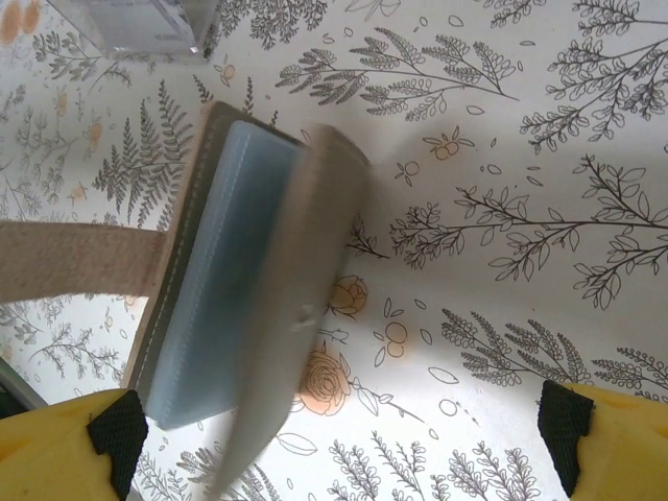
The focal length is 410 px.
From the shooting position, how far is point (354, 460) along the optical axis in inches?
6.41

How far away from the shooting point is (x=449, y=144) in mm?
152

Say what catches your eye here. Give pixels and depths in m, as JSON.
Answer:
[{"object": "holder", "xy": [224, 282], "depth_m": 0.125}]

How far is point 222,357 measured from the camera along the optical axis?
0.137 metres

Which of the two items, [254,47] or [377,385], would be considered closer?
[377,385]

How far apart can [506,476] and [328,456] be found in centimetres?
7.0

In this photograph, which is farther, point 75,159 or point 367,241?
point 75,159

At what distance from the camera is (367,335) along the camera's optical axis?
164 millimetres

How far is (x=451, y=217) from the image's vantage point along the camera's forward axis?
150 mm

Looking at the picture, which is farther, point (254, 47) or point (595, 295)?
point (254, 47)

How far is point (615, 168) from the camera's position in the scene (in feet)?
0.410

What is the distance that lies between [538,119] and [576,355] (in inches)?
3.09

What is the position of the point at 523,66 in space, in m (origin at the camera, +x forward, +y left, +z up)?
(0.141, -0.065, 0.064)

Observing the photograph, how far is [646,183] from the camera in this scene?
12.1 cm

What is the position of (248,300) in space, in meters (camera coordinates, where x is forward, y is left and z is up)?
(0.138, 0.030, -0.017)

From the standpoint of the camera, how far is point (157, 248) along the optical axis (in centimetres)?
13.2

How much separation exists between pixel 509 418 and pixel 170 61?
0.831ft

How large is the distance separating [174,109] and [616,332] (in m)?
0.237
